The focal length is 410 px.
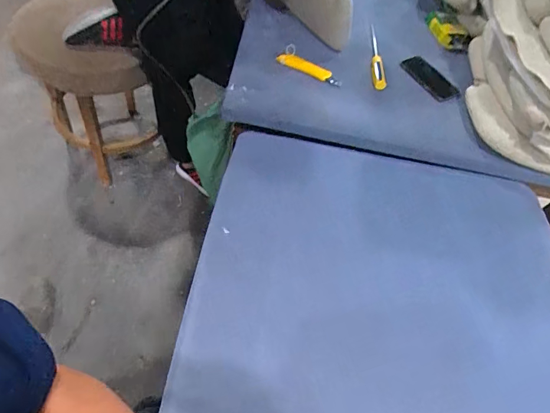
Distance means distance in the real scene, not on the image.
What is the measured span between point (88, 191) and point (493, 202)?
1492 millimetres

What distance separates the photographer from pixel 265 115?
0.915 meters

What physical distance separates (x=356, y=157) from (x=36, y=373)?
74.4cm

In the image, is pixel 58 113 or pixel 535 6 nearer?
pixel 535 6

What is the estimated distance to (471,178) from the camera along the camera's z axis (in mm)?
911

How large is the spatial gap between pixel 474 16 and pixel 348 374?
97.7cm

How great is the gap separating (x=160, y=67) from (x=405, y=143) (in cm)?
96.8

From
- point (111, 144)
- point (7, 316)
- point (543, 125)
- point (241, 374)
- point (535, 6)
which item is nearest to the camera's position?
point (7, 316)

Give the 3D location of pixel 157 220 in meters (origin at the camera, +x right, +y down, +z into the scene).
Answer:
(-0.479, 0.059, 1.658)

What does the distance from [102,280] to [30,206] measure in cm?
49.7

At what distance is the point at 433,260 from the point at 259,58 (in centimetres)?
59.3

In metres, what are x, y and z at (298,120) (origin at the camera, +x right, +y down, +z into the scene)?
(0.055, -0.197, 0.929)

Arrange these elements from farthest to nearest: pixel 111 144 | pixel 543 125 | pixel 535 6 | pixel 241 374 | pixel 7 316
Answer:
pixel 111 144
pixel 535 6
pixel 543 125
pixel 241 374
pixel 7 316

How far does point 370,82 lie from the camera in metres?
0.978

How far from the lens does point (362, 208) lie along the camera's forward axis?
82.5 centimetres

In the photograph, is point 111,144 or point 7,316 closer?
point 7,316

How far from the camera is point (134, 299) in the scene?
144.1cm

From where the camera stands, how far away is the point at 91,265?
154.5 centimetres

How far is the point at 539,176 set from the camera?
0.937m

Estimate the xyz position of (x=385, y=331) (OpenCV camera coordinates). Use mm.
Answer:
(194, 221, 713)

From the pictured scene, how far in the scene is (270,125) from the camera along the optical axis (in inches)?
36.91

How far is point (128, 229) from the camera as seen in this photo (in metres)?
1.628

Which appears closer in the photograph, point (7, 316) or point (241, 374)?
point (7, 316)
